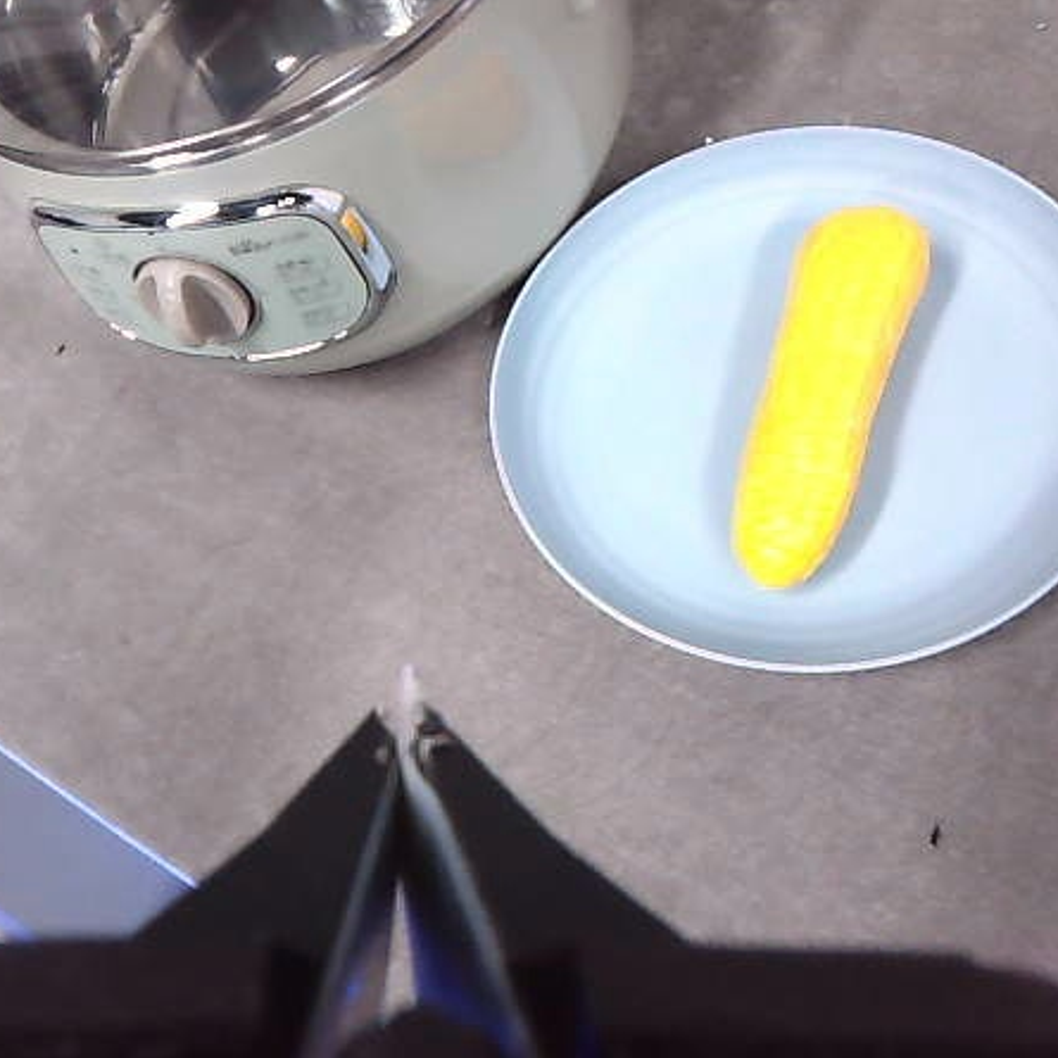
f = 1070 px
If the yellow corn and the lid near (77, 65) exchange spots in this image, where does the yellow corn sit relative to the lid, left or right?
left
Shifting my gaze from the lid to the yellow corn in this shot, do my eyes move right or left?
right
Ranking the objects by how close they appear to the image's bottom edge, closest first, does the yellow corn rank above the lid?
yes
